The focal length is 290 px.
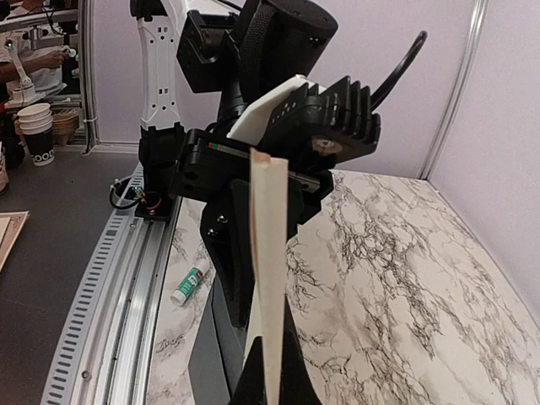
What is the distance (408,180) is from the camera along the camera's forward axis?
2.623 feet

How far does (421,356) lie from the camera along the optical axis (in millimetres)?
334

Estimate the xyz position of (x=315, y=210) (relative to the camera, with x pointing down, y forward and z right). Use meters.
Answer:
(0.007, 0.202, 0.037)

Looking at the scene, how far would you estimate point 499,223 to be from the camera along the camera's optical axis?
1.834ft

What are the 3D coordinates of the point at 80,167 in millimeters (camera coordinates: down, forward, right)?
(-80, 606, -440)

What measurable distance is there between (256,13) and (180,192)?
12.7 centimetres

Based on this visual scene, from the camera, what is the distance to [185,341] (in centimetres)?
32.3

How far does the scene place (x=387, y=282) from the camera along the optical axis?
0.45m

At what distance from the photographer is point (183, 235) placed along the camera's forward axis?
1.574 feet

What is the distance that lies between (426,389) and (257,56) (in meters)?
0.43

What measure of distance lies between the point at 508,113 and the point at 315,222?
58.4cm

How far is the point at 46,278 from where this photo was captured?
349mm

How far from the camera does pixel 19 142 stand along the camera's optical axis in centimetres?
57.0

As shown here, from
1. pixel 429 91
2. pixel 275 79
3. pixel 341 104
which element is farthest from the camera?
pixel 429 91

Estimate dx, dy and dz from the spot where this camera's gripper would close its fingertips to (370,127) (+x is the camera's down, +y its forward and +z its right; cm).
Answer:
(-7.9, 0.9, 4.0)

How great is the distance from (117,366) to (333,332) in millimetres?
283

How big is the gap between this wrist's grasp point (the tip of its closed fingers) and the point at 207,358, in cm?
11.9

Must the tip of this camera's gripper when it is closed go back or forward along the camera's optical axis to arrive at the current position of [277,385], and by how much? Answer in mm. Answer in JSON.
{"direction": "back", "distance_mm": 28}

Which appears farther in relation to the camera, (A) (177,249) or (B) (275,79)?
(A) (177,249)

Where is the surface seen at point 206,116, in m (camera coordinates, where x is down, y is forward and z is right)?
(-0.219, 0.730, -0.148)

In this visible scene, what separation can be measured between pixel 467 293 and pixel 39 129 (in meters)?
0.99

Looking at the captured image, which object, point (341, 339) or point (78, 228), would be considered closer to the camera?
point (341, 339)

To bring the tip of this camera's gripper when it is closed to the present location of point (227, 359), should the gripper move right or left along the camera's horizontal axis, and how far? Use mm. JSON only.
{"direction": "left", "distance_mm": 23}

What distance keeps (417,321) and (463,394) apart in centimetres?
14.4

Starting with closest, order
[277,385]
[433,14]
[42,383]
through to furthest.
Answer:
[277,385]
[42,383]
[433,14]

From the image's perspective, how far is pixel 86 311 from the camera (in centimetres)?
32.4
